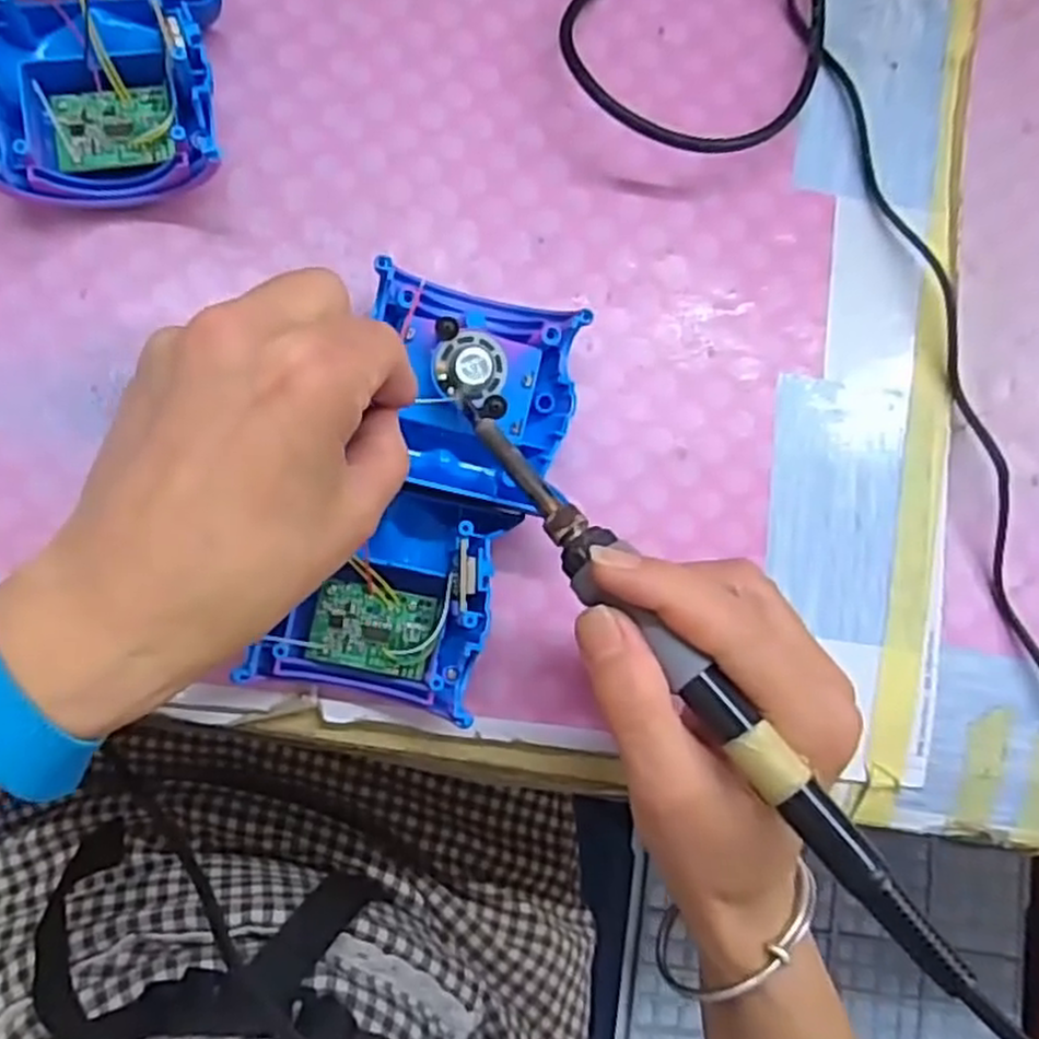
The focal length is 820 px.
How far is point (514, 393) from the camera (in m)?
0.28
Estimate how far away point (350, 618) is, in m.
0.28
